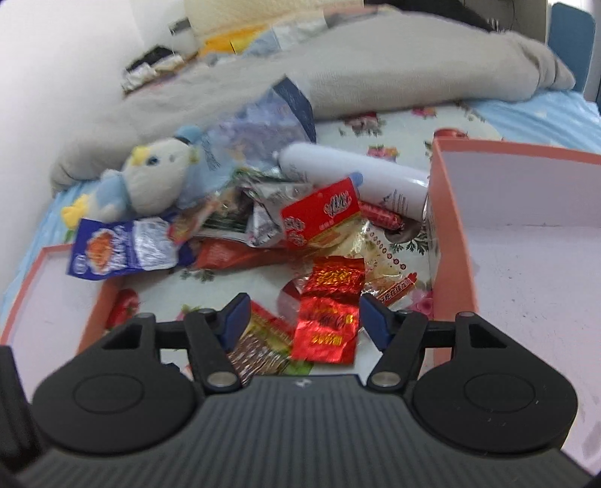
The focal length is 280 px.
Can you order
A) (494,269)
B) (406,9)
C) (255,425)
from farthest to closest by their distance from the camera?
1. (406,9)
2. (494,269)
3. (255,425)

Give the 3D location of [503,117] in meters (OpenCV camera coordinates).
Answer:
(0.408, -0.249, 0.409)

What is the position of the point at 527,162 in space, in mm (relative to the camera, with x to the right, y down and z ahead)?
(233, -81, 207)

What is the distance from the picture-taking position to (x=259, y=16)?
1.30m

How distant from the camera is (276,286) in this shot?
0.982 ft

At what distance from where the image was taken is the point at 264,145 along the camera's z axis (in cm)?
40.5

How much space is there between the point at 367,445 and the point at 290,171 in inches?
14.21

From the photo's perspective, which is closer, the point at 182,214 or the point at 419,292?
the point at 419,292

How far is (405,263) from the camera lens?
0.937ft

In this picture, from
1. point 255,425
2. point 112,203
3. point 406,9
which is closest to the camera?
point 255,425

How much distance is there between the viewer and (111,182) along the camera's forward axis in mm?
375

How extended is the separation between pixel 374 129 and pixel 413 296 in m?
0.32

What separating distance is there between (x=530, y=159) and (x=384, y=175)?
0.17 meters

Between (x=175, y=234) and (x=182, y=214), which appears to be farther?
(x=182, y=214)

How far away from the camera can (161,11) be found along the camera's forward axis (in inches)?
50.47

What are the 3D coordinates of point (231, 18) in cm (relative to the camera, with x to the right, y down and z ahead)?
(-44.6, -142.5, 130.3)

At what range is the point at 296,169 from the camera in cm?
36.3

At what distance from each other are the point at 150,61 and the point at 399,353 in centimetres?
207.6

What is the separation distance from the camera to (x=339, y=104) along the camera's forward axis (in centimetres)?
47.8

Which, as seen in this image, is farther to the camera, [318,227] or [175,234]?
[175,234]

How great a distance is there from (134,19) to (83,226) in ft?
6.90

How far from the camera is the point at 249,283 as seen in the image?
0.31 metres

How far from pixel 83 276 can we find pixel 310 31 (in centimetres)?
90.3
